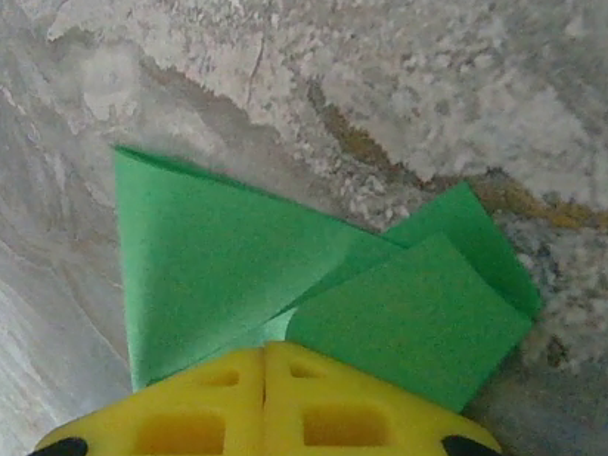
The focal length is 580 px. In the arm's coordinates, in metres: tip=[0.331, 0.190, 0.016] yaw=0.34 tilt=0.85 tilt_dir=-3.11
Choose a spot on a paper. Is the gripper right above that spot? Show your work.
Paper: pixel (226, 261)
Spot straight below the gripper: (278, 367)
Offset right in the picture ≈ -0.009 m
Offset up in the picture ≈ 0.016 m
Picture right, in the arm's axes = (cos(yaw), sin(yaw)) = (cos(0.34), sin(0.34)) = (0.943, 0.333)
Picture up, in the arm's axes = (-sin(yaw), cos(yaw)) = (-0.333, 0.943)
Move = offset right × picture right + offset up × picture up = -0.009 × (0.943, 0.333) + 0.016 × (-0.333, 0.943) = (-0.014, 0.012) m
Target = tip + move = (0.331, 0.190) + (-0.014, 0.012) = (0.317, 0.202) m
Length of the move = √((-0.014)² + 0.012²) = 0.018 m
Lined up (within 0.02 m)? 0.018 < 0.02, so yes
